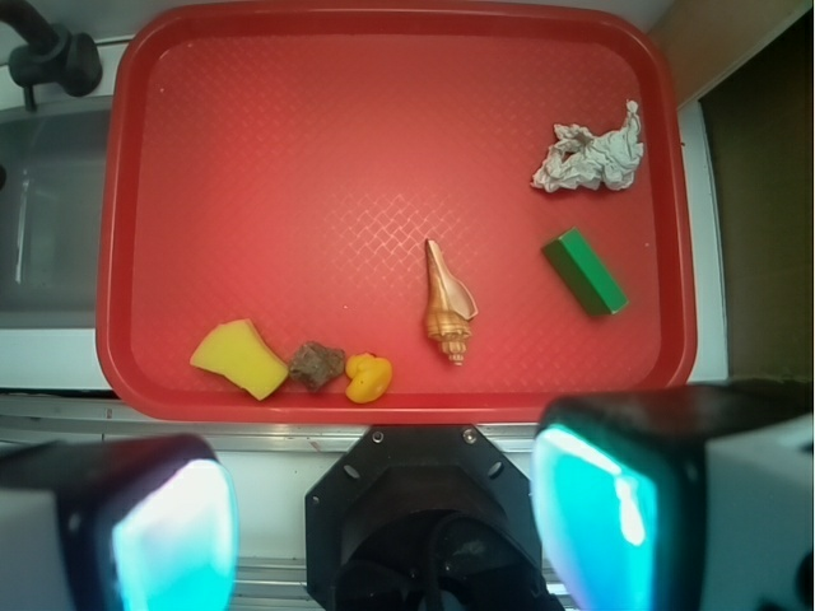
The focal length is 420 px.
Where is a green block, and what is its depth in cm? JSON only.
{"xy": [586, 270], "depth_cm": 26.0}
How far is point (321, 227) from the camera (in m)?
0.290
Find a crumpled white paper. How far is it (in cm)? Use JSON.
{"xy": [591, 154], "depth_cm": 26.4}
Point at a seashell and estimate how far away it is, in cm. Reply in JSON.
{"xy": [446, 306], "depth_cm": 26.4}
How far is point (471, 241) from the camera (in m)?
0.290
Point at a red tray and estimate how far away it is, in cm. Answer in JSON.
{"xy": [381, 127], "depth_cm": 29.5}
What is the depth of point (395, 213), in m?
0.291
